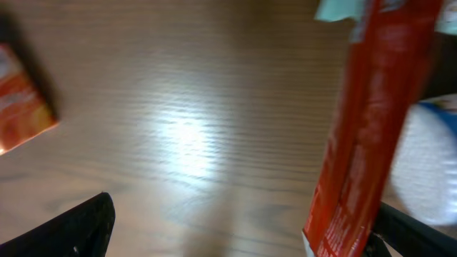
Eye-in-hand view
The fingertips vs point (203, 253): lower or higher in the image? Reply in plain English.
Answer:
The fingertips are higher in the image.
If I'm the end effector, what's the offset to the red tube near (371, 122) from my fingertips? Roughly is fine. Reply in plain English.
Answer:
The red tube near (371, 122) is 47 mm to the right, 42 mm up and 4 mm back.
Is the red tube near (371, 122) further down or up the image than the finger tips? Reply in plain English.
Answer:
The red tube near (371, 122) is further up in the image.
